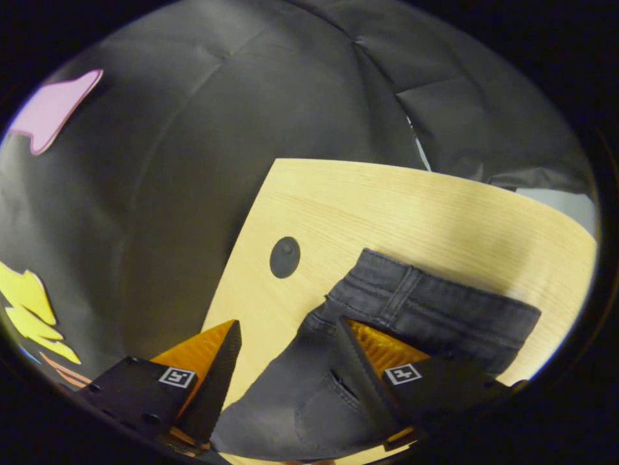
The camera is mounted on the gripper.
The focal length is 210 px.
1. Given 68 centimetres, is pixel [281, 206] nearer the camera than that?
Yes
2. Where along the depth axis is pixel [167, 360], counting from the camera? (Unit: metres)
0.065 metres
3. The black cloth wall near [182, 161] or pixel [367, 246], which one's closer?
Pixel [367, 246]
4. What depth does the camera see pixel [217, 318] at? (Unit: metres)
0.318 metres
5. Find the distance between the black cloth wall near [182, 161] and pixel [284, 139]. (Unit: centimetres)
17.8 centimetres
